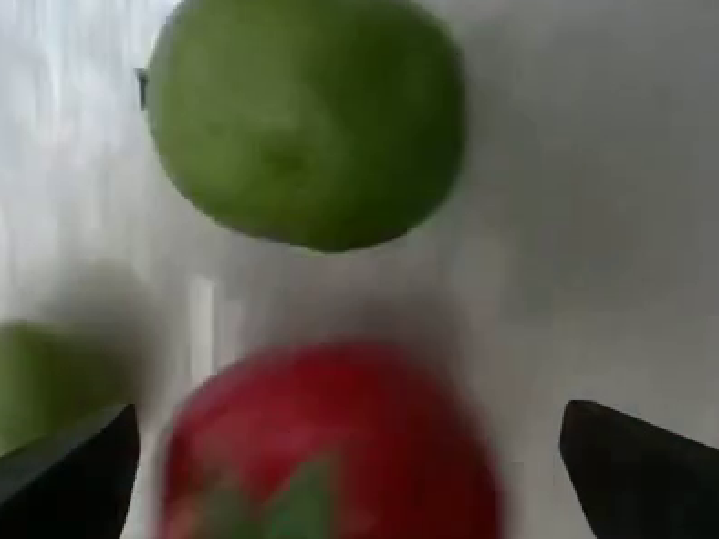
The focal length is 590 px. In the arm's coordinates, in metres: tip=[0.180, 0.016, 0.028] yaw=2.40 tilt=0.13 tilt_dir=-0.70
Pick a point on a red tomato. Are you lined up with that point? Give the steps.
Red tomato: pixel (327, 497)
Spot straight below the gripper: (350, 432)
Error right in the picture ≈ -0.003 m
Error up in the picture ≈ -0.003 m
Picture right, in the arm's axes = (cos(yaw), sin(yaw)) = (cos(2.40), sin(2.40)) = (-0.737, 0.675)
Picture up, in the arm's axes = (-sin(yaw), cos(yaw)) = (-0.675, -0.737)
Move = error right · picture right + error up · picture up = -0.003 · (-0.737, 0.675) + (-0.003) · (-0.675, -0.737) = (0.004, 0.000) m
Target = tip + move = (0.180, 0.016) + (0.004, 0.000) = (0.184, 0.016) m
Length of the move = √(0.004² + 0.000²) = 0.004 m
Lined up (within 0.02 m)? 0.004 < 0.02, so yes
